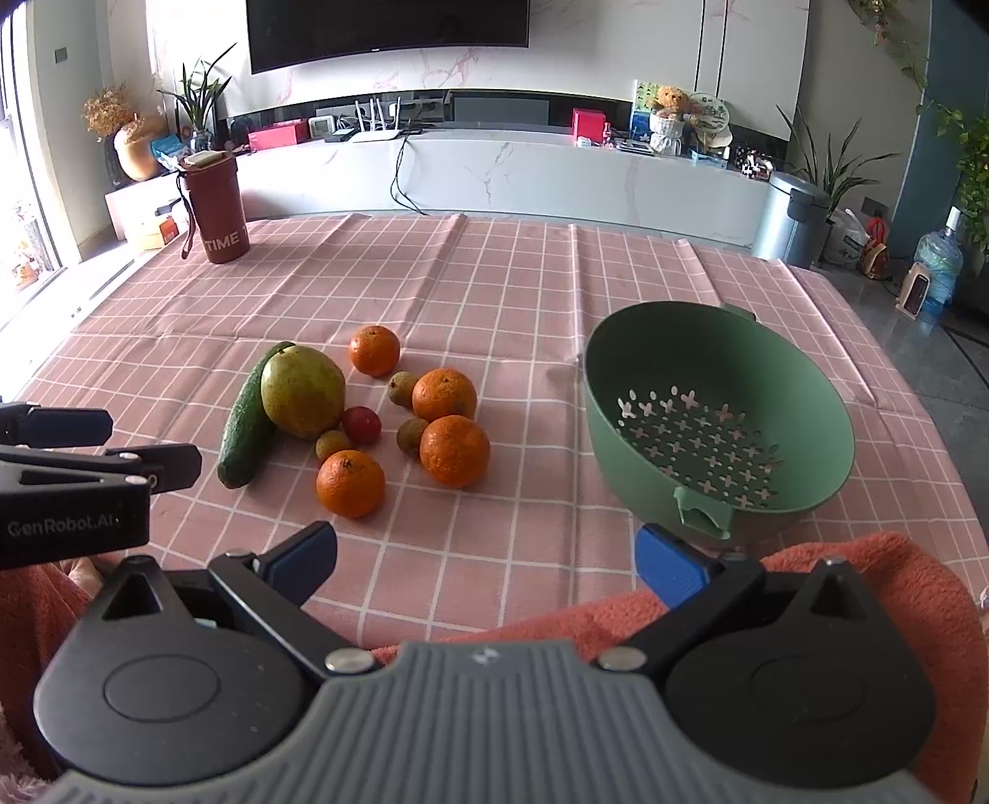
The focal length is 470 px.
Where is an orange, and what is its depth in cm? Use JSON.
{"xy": [455, 448], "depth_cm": 28.7}
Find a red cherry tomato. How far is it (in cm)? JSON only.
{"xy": [362, 425], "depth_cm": 32.3}
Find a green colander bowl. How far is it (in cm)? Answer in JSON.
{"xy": [719, 431], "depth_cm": 34.7}
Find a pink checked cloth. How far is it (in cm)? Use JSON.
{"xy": [502, 302], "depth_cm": 47.2}
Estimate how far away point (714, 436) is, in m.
0.344
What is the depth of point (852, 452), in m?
0.221
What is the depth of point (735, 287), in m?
0.526
